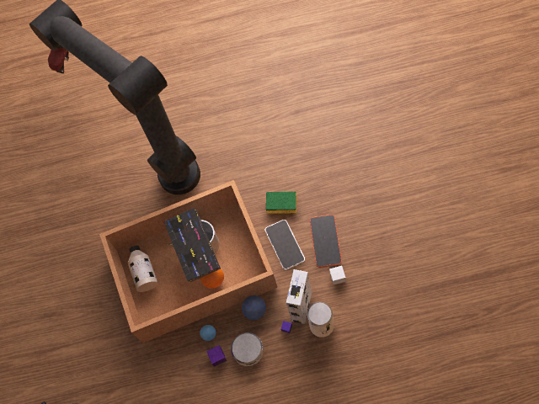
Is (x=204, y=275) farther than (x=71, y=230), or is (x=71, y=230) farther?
(x=71, y=230)

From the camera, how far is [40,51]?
257.2 cm

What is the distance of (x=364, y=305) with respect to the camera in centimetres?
212.0

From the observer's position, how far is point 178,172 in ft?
7.247

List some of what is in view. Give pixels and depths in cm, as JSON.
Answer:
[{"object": "block", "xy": [337, 275], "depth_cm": 212.4}, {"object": "phone", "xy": [285, 245], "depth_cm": 220.4}]

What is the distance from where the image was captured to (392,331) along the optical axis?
2.085 meters

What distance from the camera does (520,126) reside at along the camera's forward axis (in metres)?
2.283

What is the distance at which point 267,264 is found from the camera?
2.069 m

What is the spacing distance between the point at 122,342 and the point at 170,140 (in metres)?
0.572

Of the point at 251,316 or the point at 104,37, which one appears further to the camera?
the point at 104,37

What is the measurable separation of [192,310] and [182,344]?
0.122 metres

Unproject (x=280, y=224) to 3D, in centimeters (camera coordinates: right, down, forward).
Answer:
(3.0, 6.4, 223.1)

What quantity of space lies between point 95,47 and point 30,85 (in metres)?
0.677

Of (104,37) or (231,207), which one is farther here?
(104,37)

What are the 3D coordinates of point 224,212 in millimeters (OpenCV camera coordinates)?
(-131, 31, 2270)

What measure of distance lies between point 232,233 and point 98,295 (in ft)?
1.361

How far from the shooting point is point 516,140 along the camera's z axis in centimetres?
226.8

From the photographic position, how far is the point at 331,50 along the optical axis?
245.7 centimetres
